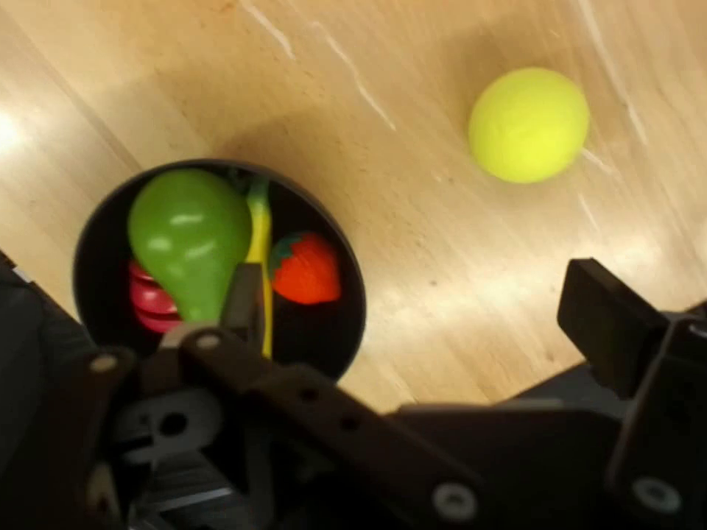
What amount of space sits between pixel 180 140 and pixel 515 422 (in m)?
0.298

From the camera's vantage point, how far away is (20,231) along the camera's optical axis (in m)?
0.364

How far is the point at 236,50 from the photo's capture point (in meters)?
0.314

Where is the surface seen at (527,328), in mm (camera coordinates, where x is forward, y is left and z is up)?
(391, -124, -46)

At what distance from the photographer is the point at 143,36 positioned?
0.312 m

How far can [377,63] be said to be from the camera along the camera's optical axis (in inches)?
12.45

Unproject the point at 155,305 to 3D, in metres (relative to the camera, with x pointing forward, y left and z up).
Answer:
(0.324, 0.121, -0.024)

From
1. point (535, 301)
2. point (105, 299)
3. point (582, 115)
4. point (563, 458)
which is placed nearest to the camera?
point (563, 458)

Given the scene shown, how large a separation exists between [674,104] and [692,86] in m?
0.013

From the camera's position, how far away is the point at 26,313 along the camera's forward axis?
1.324 metres

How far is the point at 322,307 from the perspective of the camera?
36.8 centimetres

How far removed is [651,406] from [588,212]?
0.293 m

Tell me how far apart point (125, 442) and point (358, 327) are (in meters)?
0.224

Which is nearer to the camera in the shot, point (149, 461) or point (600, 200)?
point (149, 461)

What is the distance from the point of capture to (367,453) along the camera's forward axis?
0.076 meters

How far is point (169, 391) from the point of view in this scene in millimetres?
102

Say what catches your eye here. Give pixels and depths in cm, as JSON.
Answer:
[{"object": "red strawberry", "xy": [308, 268], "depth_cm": 32.2}, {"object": "yellow-green ball", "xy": [528, 126], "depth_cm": 27.4}]

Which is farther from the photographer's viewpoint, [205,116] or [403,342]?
[403,342]
